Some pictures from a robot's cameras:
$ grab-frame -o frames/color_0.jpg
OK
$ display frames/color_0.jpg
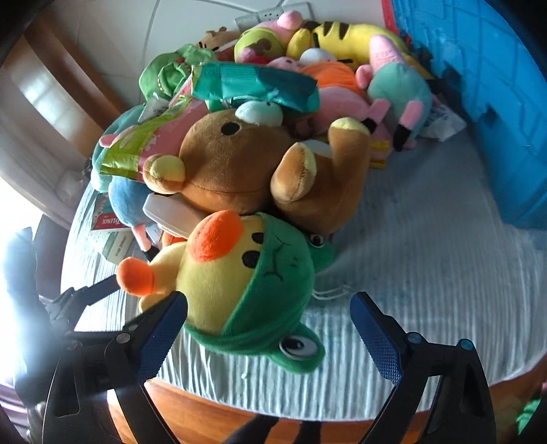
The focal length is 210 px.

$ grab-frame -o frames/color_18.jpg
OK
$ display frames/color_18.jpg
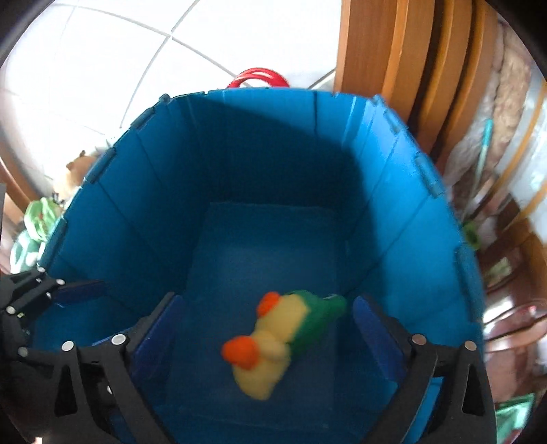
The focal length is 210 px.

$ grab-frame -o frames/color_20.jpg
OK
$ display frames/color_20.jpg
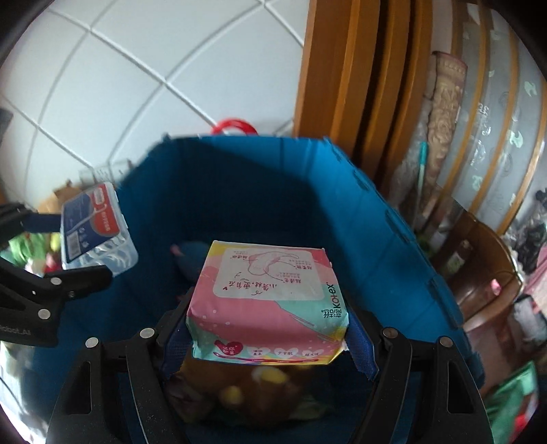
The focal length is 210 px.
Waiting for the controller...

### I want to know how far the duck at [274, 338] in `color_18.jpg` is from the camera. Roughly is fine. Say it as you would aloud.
nine inches

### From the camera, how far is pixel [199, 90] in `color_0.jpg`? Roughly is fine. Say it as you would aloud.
five inches

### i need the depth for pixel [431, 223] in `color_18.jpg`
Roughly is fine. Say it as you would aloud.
six inches

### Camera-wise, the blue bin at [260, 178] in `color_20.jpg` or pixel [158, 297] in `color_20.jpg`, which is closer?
pixel [158, 297] in `color_20.jpg`

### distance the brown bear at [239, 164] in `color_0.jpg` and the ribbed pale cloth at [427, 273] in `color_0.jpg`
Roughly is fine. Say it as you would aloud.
eight inches

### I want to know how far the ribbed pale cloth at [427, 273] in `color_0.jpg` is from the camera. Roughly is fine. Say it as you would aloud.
six inches

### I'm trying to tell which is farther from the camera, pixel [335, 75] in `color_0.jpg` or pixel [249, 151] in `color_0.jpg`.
pixel [335, 75] in `color_0.jpg`

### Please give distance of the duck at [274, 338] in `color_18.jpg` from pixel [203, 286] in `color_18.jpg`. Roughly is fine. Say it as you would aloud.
nine inches

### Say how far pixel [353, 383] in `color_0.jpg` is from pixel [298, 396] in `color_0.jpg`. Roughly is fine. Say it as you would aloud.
two inches

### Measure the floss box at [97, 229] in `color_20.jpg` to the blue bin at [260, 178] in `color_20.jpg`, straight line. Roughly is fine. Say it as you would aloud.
eighteen inches

